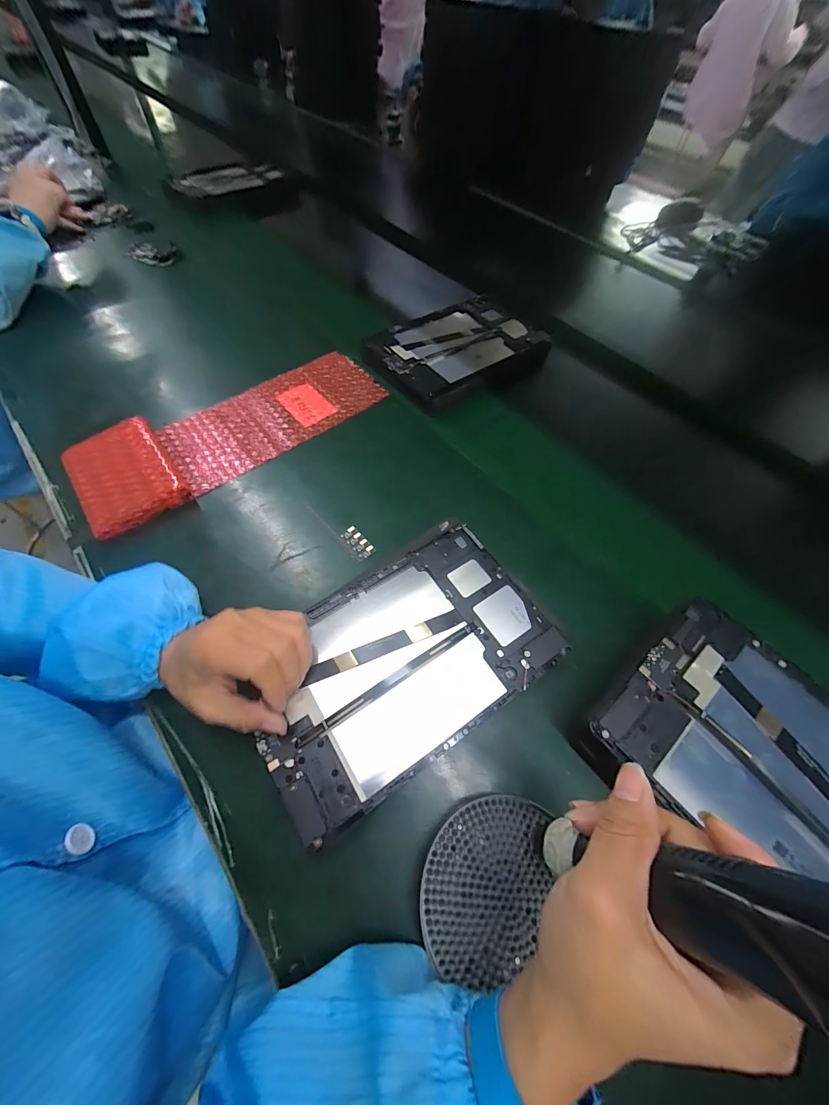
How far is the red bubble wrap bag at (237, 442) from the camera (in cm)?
44.4
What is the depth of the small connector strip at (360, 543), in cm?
37.5
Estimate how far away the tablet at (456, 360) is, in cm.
54.0
